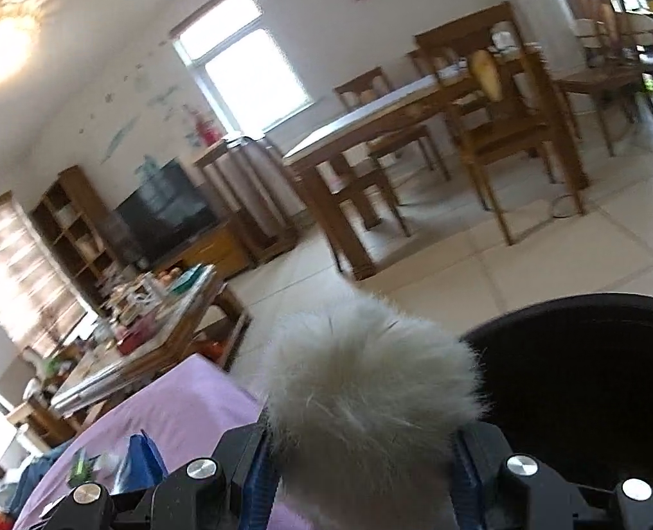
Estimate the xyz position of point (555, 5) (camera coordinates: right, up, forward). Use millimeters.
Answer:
(1730, 2134, 2259)

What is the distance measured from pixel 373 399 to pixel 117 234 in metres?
4.560

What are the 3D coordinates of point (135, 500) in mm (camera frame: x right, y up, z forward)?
(-46, -53, 72)

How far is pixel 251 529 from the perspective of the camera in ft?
0.225

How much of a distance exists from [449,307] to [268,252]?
7.344 ft

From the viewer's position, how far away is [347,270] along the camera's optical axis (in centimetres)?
246.4

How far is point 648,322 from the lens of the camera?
19.3cm

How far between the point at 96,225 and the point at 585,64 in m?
5.002

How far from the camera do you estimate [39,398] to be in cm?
257.2

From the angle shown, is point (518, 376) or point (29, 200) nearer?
point (518, 376)

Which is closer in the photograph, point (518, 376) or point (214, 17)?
point (518, 376)

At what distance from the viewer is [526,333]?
26.5 cm

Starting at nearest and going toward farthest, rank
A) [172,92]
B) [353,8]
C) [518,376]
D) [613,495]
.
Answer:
[613,495], [518,376], [353,8], [172,92]

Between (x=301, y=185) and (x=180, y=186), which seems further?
(x=180, y=186)

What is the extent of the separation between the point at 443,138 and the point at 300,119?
1297 millimetres

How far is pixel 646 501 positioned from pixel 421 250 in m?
2.152

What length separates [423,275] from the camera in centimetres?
192.0

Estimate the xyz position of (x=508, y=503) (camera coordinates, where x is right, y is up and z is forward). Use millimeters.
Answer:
(36, -48, 63)

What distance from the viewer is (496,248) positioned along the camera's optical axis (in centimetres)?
174.7

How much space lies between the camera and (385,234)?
102.43 inches

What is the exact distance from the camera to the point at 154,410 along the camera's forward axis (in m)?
0.478

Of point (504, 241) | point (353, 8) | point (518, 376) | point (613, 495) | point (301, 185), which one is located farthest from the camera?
point (353, 8)

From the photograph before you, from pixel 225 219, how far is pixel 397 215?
6.023 feet
